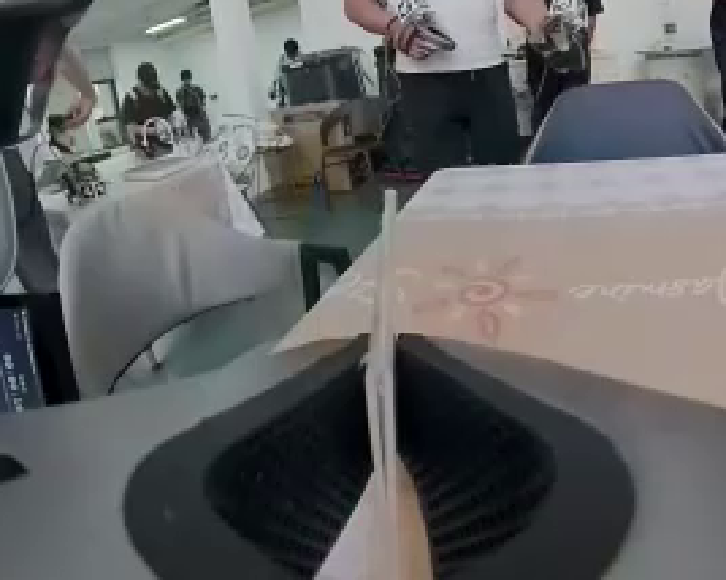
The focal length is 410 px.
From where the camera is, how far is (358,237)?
226.0 centimetres

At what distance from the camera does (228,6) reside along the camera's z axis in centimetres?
269.8

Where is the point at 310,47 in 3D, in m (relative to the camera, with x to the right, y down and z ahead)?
(-0.556, -2.297, 3.471)

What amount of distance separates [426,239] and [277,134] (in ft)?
8.735

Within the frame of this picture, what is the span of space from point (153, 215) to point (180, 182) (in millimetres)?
811

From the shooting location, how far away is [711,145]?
609mm

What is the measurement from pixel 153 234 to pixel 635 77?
3.027 metres

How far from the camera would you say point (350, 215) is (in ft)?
8.420

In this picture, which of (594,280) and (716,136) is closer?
(594,280)

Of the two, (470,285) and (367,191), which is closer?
(470,285)

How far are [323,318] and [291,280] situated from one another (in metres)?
0.506

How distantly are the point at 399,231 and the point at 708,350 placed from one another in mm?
337

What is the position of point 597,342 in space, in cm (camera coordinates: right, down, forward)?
(15.5, 4.3, 26.4)

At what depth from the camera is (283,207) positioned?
290.7 centimetres

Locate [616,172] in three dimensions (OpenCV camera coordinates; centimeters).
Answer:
(36.1, -14.7, 50.5)

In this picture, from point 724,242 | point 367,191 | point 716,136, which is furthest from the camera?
point 367,191

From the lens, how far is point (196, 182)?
1566 mm

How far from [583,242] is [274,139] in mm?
2713

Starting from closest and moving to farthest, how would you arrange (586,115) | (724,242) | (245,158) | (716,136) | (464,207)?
(724,242) → (464,207) → (716,136) → (586,115) → (245,158)

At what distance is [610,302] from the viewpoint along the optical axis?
29.3 cm

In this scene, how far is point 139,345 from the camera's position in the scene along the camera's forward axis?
765mm

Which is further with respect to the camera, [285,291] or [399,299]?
[285,291]

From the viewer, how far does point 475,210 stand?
0.500 metres
